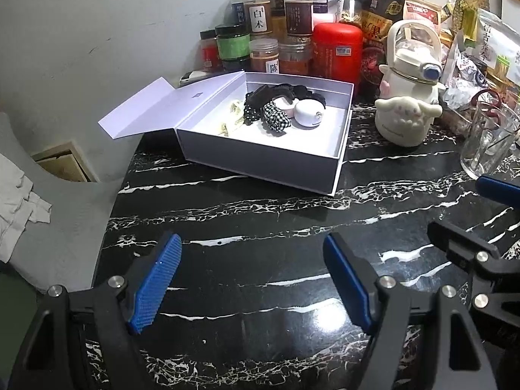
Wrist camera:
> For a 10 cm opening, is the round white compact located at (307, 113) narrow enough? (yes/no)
Yes.
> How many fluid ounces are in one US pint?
There are 16 US fluid ounces in one US pint.
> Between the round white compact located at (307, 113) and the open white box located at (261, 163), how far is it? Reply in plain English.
The distance of the open white box located at (261, 163) from the round white compact located at (307, 113) is about 13.1 cm.
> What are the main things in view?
Open box, jars, white jug, clear glass, gripper fingers
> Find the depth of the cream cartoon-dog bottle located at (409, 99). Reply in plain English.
The depth of the cream cartoon-dog bottle located at (409, 99) is 25.1 cm.
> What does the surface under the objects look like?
It is a glossy black tabletop with white marble-like veins.
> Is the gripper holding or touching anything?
No, the gripper's fingers are open and empty.
